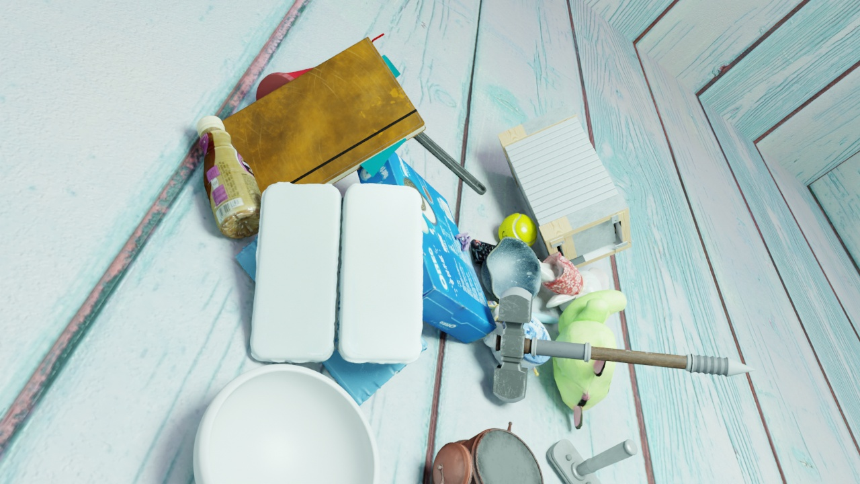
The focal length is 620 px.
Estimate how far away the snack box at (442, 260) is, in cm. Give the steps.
Edges: (389, 157), (474, 342)
Real span across the view ≈ 27.7 cm
Span in pixels = sqrt((474 - 389)^2 + (342 - 157)^2) = 204 px
Depth = focal length * real span / span in pixels = 620 * 27.7 / 204 = 84.2 cm
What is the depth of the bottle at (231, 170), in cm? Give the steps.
Edges: (209, 115), (245, 237)
Real span across the view ≈ 15.6 cm
Span in pixels = sqrt((245 - 209)^2 + (237 - 115)^2) = 127 px
Depth = focal length * real span / span in pixels = 620 * 15.6 / 127 = 76.2 cm
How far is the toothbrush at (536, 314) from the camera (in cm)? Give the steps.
Edges: (488, 305), (556, 311)
Real span across the view ≈ 10.9 cm
Span in pixels = sqrt((556 - 488)^2 + (311 - 305)^2) = 68 px
Depth = focal length * real span / span in pixels = 620 * 10.9 / 68 = 99.4 cm
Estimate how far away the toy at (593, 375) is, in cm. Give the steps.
Edges: (600, 290), (576, 428)
Real span across the view ≈ 21.1 cm
Span in pixels = sqrt((600 - 576)^2 + (428 - 290)^2) = 140 px
Depth = focal length * real span / span in pixels = 620 * 21.1 / 140 = 93.4 cm
